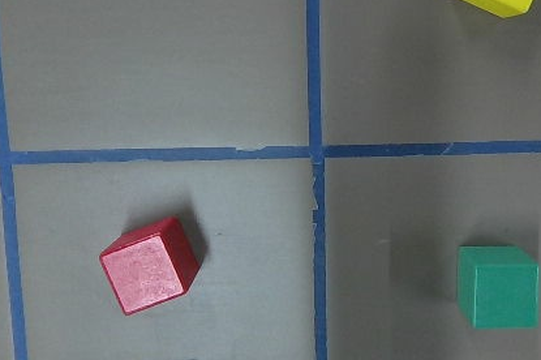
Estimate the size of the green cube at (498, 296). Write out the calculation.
Physical size ≈ 5.8 cm
Endpoints: (498, 247), (498, 328)
Size in the image = 328 - 247 = 81 px
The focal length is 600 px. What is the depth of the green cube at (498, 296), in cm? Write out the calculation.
Depth = focal length * physical size / size in the image = 600 * 5.8 / 81 = 43.0 cm
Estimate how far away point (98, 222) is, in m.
0.44
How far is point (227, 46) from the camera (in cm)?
41.7
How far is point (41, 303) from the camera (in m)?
0.45
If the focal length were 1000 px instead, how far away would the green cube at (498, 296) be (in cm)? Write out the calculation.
Depth = focal length * physical size / size in the image = 1000 * 5.8 / 81 = 71.6 cm
